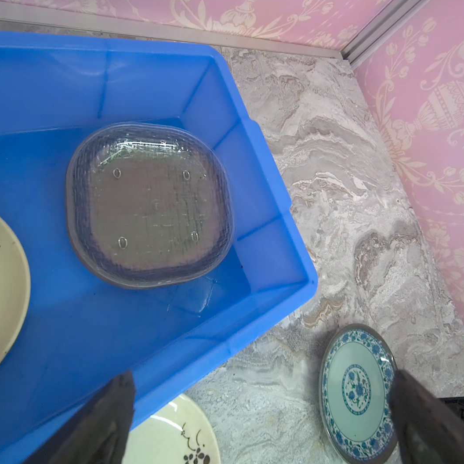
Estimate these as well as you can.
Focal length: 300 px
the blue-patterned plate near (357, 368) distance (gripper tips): 35.7 cm.
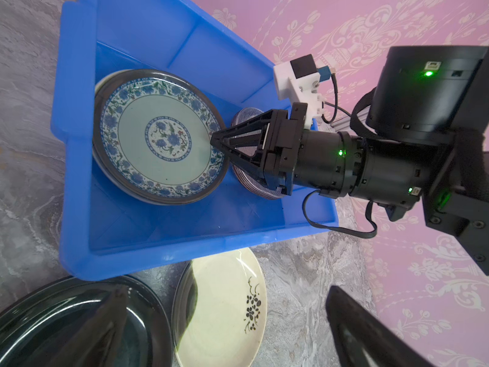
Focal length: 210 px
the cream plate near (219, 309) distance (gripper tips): 20.0 cm.
